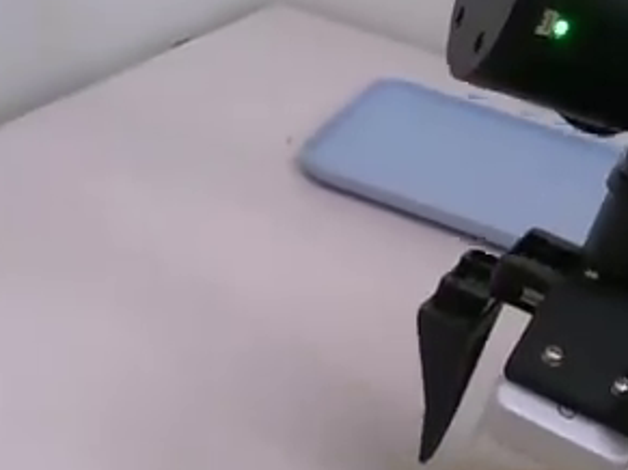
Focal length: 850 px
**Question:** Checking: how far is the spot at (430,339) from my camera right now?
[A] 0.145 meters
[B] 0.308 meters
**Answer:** [B]

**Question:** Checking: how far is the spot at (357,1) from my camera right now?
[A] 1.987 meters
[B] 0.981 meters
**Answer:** [B]

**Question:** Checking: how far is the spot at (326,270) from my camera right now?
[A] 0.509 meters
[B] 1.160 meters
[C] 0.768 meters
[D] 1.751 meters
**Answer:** [A]

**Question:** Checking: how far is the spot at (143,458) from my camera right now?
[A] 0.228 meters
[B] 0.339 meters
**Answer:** [B]

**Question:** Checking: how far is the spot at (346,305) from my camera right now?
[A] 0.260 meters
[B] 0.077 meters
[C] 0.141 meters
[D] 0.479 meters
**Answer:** [D]

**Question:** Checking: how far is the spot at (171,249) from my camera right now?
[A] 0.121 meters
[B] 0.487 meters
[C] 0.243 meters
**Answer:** [B]

